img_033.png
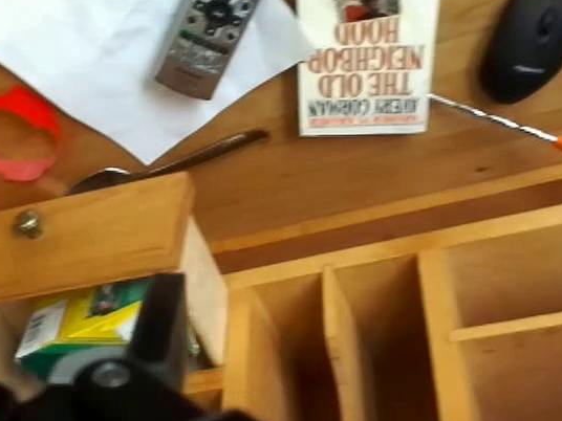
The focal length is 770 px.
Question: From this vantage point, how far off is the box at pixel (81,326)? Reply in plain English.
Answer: The camera is 51.1 centimetres from the box at pixel (81,326).

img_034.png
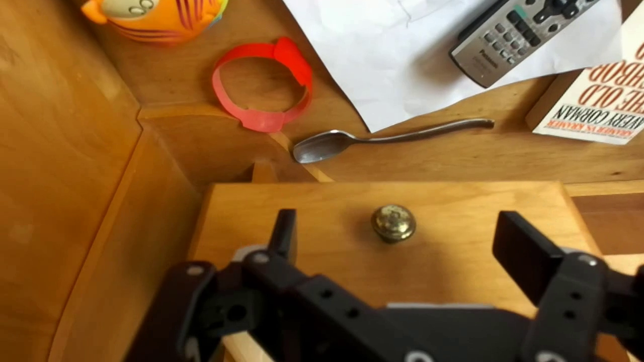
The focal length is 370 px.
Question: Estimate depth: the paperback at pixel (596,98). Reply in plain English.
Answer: Approximately 32.6 centimetres.

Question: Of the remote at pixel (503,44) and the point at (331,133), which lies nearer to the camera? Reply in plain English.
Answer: Should be the remote at pixel (503,44).

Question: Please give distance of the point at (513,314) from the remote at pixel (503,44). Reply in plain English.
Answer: Somewhere around 24.4 centimetres.

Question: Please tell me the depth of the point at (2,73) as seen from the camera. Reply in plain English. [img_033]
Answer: Roughly 64.5 centimetres from the viewpoint.

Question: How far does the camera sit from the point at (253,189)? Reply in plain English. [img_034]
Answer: Depth: 22.0 centimetres.

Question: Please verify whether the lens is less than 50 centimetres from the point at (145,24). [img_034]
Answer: Yes.

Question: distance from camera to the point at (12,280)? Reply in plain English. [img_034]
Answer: Roughly 21.8 centimetres.

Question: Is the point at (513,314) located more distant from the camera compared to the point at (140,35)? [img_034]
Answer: No.

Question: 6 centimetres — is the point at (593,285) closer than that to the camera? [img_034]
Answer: No.

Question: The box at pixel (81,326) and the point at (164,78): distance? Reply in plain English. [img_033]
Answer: Straight line: 21.6 centimetres.

